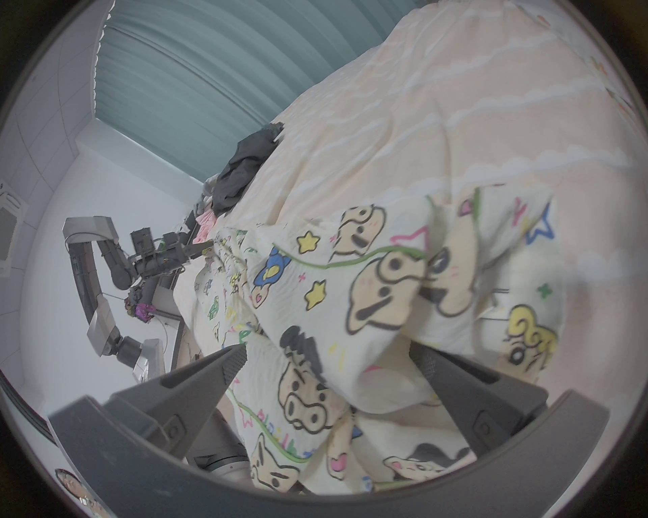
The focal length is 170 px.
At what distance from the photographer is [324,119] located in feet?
1.029

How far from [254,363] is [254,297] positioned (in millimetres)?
59

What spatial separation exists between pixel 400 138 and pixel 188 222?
2.895 meters

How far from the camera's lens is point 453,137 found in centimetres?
10.8

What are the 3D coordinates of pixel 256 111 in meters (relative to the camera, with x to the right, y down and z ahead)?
(-0.622, -1.371, 1.260)

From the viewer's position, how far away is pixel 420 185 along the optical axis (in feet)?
0.395

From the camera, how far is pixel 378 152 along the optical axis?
167 millimetres

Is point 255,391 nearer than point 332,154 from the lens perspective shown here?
Yes

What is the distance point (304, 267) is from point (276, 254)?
0.043m

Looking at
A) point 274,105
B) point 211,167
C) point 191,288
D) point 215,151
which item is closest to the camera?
point 191,288

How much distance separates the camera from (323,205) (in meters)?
0.199

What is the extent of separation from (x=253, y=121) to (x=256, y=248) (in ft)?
6.052

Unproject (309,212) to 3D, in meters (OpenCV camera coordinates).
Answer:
(-0.018, -0.057, 0.211)

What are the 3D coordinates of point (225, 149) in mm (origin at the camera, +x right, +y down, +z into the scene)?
(-1163, -1304, 1696)

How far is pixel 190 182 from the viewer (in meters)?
2.128

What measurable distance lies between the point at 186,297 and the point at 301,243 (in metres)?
0.687

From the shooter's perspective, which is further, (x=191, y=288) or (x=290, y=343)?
(x=191, y=288)

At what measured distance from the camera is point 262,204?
0.342m

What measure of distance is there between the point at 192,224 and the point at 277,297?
2849 mm

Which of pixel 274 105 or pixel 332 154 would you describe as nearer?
pixel 332 154

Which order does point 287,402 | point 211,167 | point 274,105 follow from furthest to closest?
point 211,167 > point 274,105 > point 287,402

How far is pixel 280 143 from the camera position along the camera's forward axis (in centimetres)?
50.4

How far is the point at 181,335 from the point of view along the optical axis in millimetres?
2061
